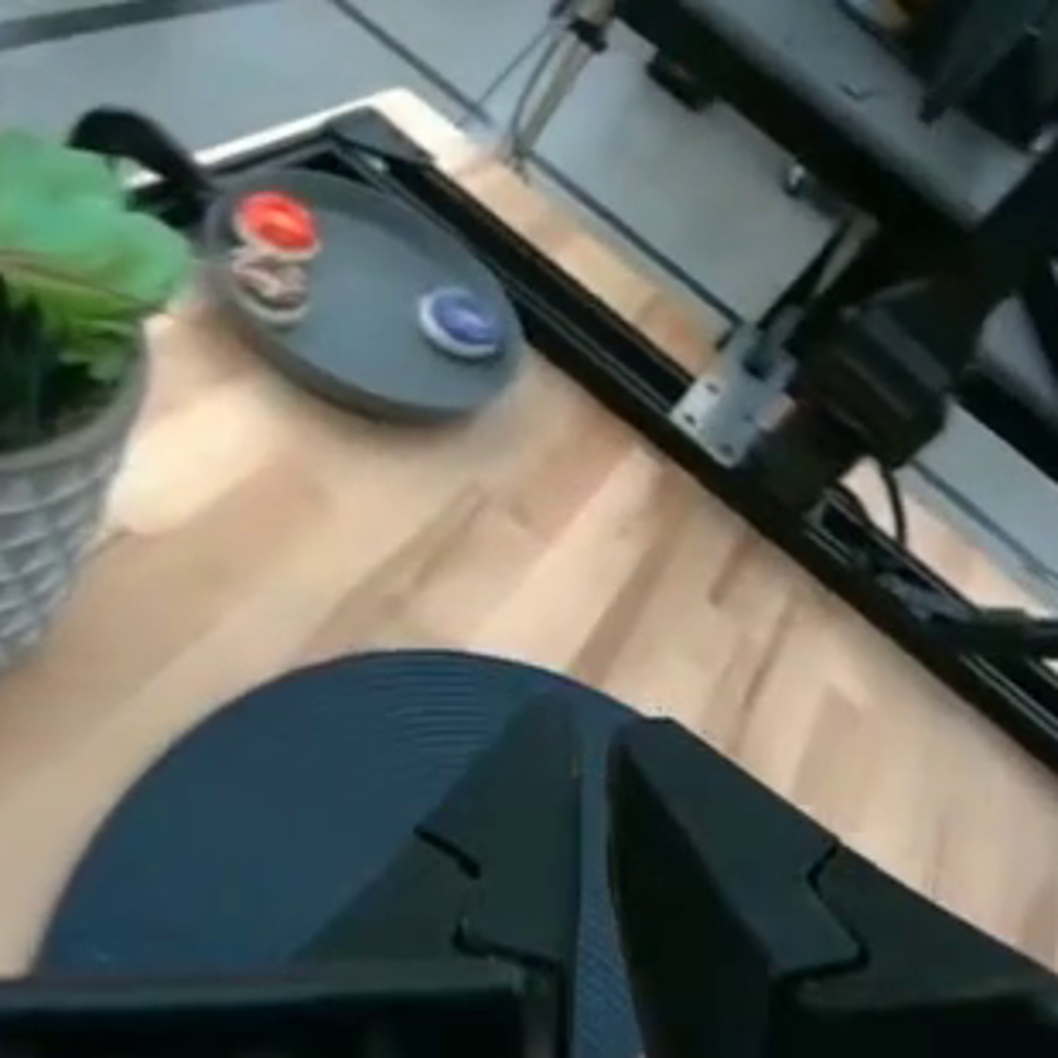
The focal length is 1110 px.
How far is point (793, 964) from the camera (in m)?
0.060
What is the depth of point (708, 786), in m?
0.084
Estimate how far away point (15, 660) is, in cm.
39.7
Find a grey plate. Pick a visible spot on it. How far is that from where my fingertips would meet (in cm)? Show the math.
Where the fingertips would meet: at (606, 750), depth: about 11.0 cm
Grey plate: at (353, 353), depth: about 61.3 cm
Forward = object depth - fingertip depth = 61.3 - 11.0 = 50.3 cm
Right of the fingertips: about -9.3 cm
Down from the fingertips: about -13.2 cm
Distance = sqrt(forward^2 + right^2 + down^2) = sqrt(50.3^2 + (-9.3)^2 + (-13.2)^2) = 52.8 cm
